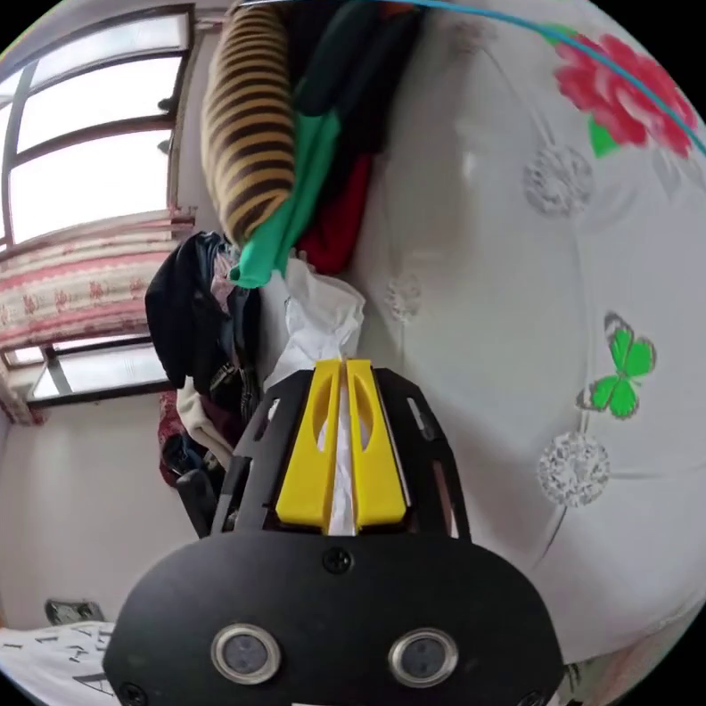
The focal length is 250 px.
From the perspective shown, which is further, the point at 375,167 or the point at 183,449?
the point at 183,449

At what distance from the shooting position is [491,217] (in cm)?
10.3

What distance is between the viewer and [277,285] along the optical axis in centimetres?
40.4

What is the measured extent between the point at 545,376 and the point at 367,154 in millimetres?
183

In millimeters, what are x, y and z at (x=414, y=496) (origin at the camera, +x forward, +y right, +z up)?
(61, 18, -39)

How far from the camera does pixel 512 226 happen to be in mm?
95

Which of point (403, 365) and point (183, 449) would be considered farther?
point (183, 449)

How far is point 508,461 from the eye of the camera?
107 millimetres

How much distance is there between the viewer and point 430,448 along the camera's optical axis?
0.245ft

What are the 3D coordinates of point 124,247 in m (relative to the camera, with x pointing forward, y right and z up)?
(0.999, -1.308, 0.646)

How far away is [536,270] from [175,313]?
1.790 feet

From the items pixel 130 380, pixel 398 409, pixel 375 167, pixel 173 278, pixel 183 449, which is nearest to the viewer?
pixel 398 409

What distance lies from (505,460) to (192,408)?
0.722m

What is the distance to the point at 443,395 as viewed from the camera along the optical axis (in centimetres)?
14.4

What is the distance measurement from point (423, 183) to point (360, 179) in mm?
54

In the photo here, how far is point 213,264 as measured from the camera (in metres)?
0.491

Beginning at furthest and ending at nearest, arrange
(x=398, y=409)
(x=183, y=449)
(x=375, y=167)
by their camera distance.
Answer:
(x=183, y=449), (x=375, y=167), (x=398, y=409)

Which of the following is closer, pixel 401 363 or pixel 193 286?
pixel 401 363

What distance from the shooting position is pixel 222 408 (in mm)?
614

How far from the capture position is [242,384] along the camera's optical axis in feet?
2.122

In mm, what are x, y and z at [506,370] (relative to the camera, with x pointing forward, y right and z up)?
(109, 75, -7)

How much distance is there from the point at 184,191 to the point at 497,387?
1690 millimetres

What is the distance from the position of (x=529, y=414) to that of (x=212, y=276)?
1.896ft
